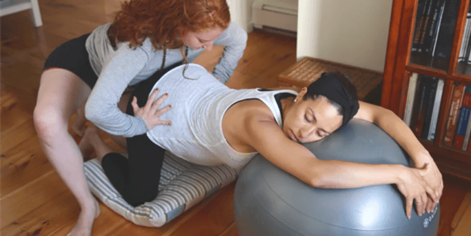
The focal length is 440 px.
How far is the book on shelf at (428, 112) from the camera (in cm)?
170.7
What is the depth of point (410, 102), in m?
1.74
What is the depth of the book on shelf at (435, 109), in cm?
169.8
